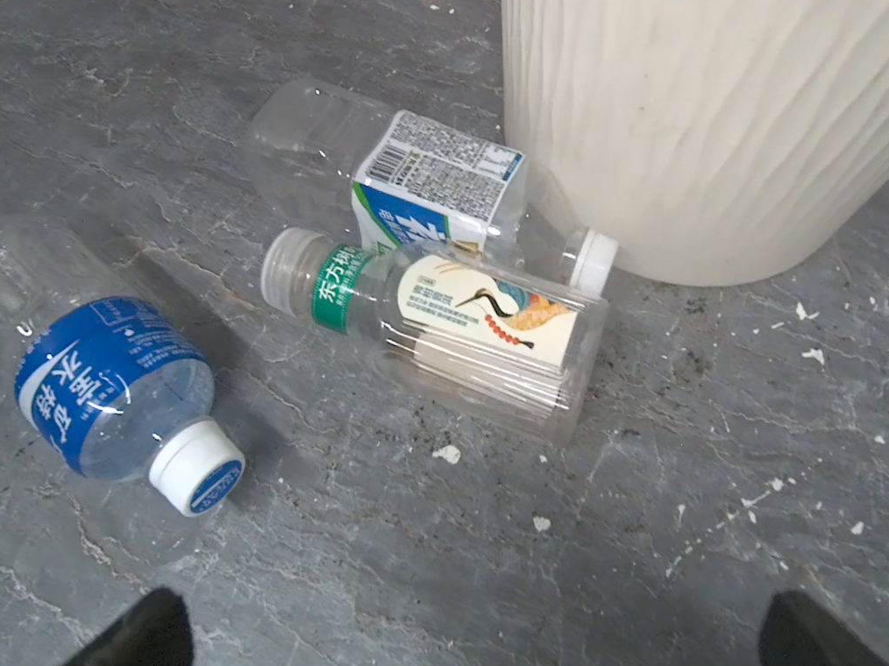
- If something is placed just right of the white-capped bottle seen at (373, 174) in the picture, is it on the side of the white-capped bottle seen at (373, 174) that faces the blue-labelled bottle seen at (110, 379)?
- no
- From the camera's view, which of the two is not the rightmost: the blue-labelled bottle seen at (110, 379) or the white-capped bottle seen at (373, 174)?
- the blue-labelled bottle
- Would it be wrong to say the gripper is to the right of the white cap seen at (197, 466) in the wrist camera image?
- no
- Trimming the image from the top edge downward, which of the white-capped bottle seen at (373, 174) or the blue-labelled bottle seen at (110, 379) stays visible longer?
- the blue-labelled bottle
- Which half of a mirrored copy of this photo contains the white cap seen at (197, 466), left or right?
- right
